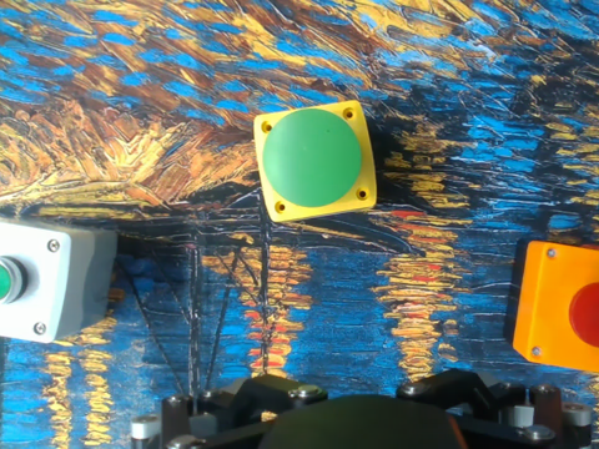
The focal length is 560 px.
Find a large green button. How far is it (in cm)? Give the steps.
Location: (311, 151)
Opposite edges: (265, 173), (359, 142)
Size in pixels = sqrt((359 - 265)^2 + (173 - 142)^2) = 99 px
Actual size ≈ 5.9 cm
Depth = focal length * actual size / size in pixels = 560 * 5.9 / 99 = 33.4 cm
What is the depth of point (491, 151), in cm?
42.7
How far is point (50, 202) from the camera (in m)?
0.421
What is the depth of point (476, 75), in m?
0.427
